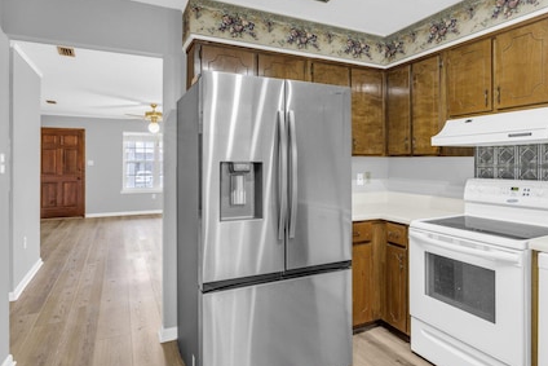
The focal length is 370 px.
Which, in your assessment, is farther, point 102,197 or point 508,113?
point 102,197

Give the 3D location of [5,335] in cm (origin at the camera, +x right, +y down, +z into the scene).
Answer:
(-172, 98, 263)

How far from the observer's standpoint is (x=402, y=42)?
3.21m

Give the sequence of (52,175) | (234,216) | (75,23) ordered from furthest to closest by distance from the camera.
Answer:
(52,175) > (75,23) > (234,216)

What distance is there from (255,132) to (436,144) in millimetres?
1426

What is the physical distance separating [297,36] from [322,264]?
1.85 m

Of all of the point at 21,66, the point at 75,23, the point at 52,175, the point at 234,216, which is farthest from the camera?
the point at 52,175

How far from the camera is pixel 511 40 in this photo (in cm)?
226

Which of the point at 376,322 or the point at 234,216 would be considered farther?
the point at 376,322

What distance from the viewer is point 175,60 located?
114 inches

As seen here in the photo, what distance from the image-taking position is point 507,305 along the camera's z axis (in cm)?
192

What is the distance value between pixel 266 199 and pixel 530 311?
5.02 ft

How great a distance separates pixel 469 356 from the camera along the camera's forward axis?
2.18 meters

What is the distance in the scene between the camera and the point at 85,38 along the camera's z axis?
8.81ft

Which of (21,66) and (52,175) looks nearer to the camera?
(21,66)

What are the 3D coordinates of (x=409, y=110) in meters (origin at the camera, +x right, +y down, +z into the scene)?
(1.19, -0.64, 3.12)

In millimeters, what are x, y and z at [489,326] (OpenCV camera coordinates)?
(1216, 805, 2025)

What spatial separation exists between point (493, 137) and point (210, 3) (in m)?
2.17

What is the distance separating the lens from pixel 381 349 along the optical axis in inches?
106

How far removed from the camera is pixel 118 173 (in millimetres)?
9412

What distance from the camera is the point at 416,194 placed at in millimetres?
3363

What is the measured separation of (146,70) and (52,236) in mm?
4034

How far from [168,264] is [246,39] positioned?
5.98ft
